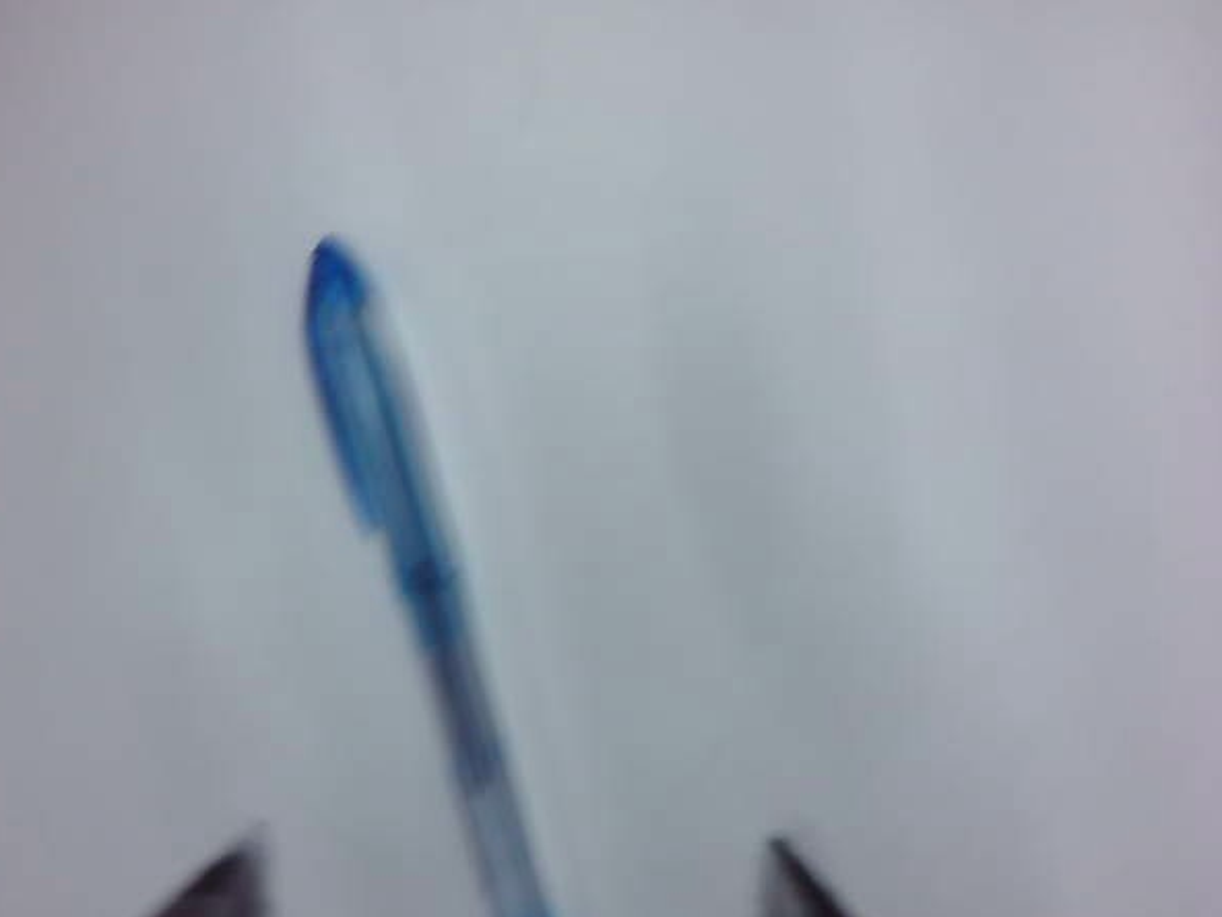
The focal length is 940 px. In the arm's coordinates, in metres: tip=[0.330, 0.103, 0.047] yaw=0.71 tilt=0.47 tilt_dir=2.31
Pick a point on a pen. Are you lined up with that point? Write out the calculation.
Pen: at (420, 587)
Where the gripper would land: (550, 639)
Offset right in the picture ≈ -0.025 m
Offset up in the picture ≈ 0.011 m
Picture right, in the arm's axes = (cos(yaw), sin(yaw)) = (cos(0.71), sin(0.71)) = (0.758, 0.652)
Picture up, in the arm's axes = (-sin(yaw), cos(yaw)) = (-0.652, 0.758)
Move = offset right · picture right + offset up · picture up = -0.025 · (0.758, 0.652) + 0.011 · (-0.652, 0.758) = (-0.026, -0.008) m
Goal = tip + move = (0.330, 0.103) + (-0.026, -0.008) = (0.304, 0.095) m
Length of the move = √((-0.026)² + (-0.008)²) = 0.027 m
Lined up (within 0.02 m)? 0.027 ≥ 0.02, so no
